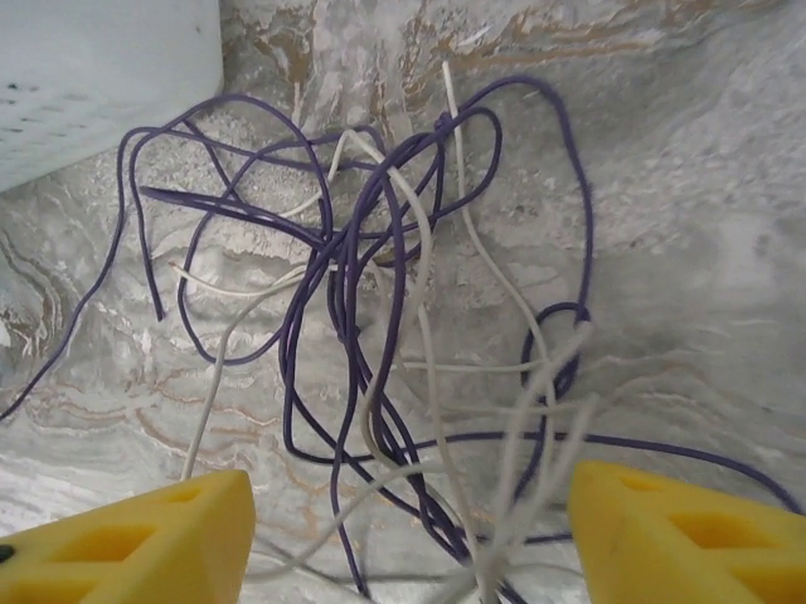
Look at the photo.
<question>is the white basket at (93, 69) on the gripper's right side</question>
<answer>no</answer>
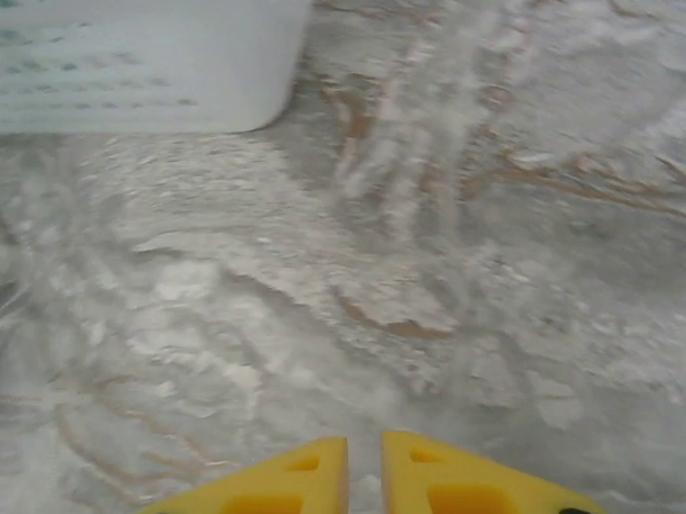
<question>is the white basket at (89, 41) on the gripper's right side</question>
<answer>no</answer>
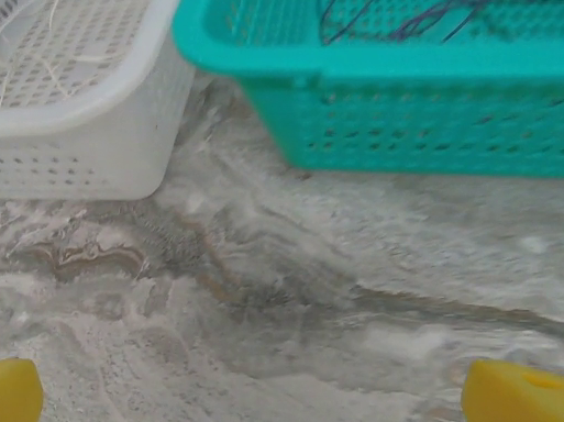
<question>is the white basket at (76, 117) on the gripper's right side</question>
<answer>no</answer>
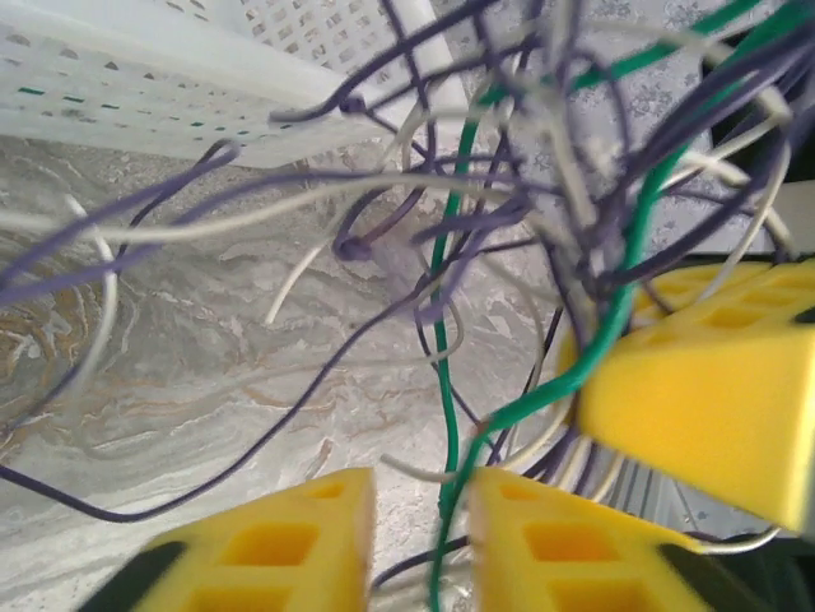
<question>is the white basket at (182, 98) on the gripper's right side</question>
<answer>no</answer>
